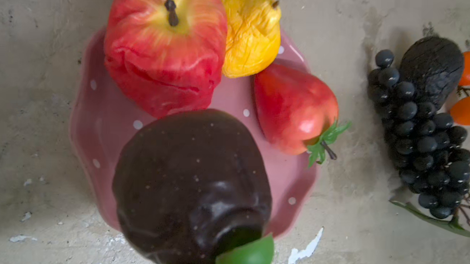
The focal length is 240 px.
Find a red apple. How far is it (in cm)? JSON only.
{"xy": [166, 31], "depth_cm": 11.5}
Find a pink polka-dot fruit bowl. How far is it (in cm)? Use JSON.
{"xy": [106, 119], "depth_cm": 16.0}
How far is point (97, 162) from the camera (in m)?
0.152
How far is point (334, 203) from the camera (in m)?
0.260
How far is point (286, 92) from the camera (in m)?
0.177
